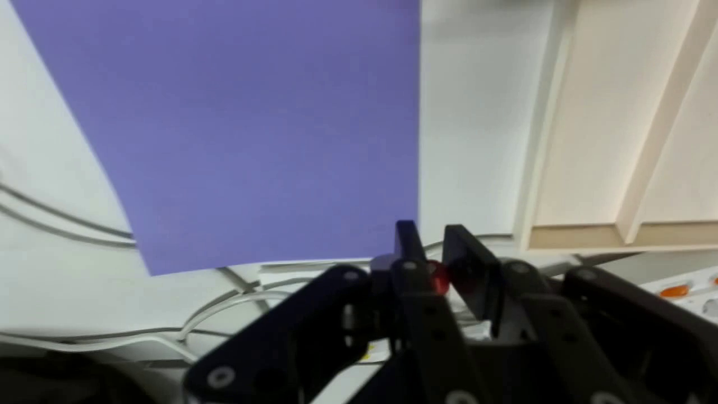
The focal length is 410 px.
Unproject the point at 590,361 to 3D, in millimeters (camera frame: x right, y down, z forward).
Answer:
(44, 31, 80)

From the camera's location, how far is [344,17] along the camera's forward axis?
26.4 centimetres

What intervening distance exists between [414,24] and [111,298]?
0.408 metres

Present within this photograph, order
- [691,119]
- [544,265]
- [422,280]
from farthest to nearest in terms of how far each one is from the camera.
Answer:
[544,265] > [691,119] > [422,280]

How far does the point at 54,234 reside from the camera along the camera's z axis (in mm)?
380

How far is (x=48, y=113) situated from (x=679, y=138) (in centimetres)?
46.1

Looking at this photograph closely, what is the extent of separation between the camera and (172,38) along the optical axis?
273 mm

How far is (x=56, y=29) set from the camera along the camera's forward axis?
270 millimetres

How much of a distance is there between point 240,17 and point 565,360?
0.266 metres

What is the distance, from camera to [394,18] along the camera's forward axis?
0.867 feet

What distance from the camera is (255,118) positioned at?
1.014 feet

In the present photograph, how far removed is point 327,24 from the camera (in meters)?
0.267

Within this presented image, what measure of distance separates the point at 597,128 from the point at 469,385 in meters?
0.290

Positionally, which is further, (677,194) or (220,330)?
(220,330)

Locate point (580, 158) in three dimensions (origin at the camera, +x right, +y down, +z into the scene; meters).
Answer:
(0.167, -0.035, 0.314)

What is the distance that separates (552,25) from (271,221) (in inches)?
10.37

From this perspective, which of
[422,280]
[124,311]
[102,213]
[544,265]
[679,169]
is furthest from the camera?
[124,311]

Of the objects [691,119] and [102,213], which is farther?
[102,213]

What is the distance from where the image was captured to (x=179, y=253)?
0.393 meters

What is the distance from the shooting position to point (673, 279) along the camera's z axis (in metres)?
0.334

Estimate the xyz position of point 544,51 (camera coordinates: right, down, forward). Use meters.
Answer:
(0.122, -0.102, 0.275)

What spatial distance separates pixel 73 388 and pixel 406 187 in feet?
1.497

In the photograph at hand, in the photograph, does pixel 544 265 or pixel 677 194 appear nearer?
pixel 677 194
